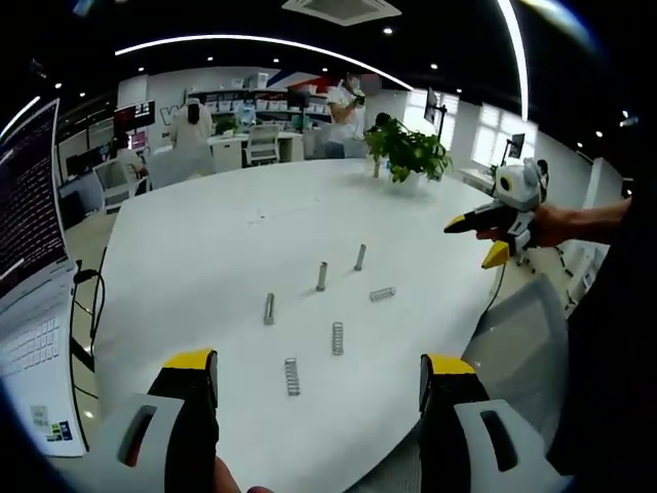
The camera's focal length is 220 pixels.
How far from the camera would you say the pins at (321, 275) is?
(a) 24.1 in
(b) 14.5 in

(b)

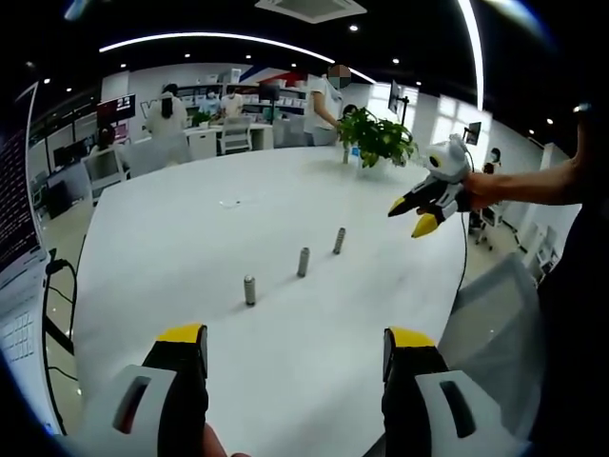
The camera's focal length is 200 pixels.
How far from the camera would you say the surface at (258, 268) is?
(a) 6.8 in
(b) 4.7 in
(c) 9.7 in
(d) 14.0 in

(d)

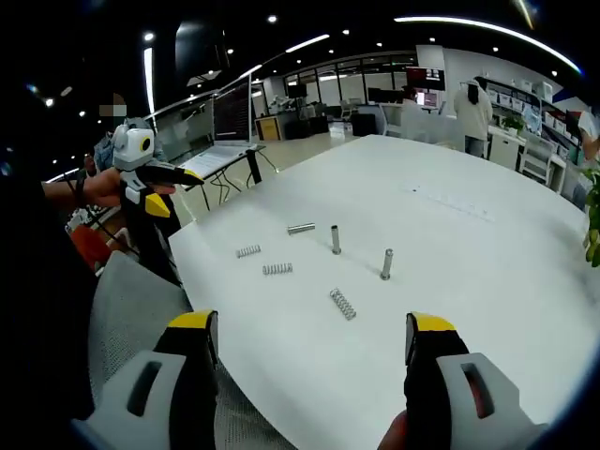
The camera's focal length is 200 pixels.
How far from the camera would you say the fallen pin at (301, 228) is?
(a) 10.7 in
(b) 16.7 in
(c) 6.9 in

(b)

